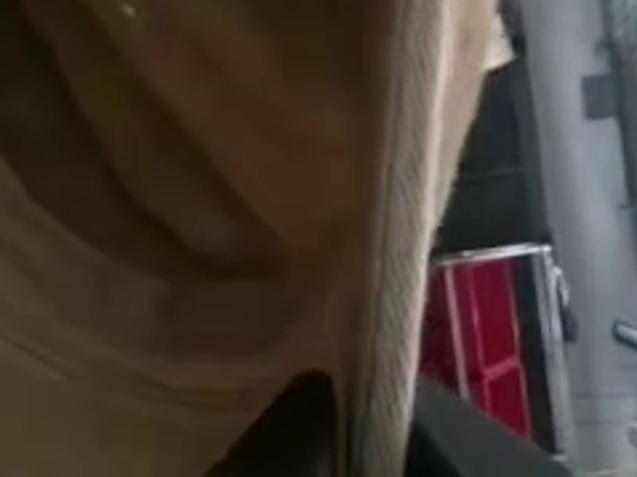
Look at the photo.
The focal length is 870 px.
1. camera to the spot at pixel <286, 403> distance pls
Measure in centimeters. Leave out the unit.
9.3
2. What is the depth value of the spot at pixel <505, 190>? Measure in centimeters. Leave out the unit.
453.3
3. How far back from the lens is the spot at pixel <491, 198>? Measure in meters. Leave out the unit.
4.552
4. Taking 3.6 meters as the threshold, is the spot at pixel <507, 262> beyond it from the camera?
yep
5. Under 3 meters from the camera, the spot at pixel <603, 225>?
nope
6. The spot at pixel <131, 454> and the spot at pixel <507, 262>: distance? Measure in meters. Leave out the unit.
4.520
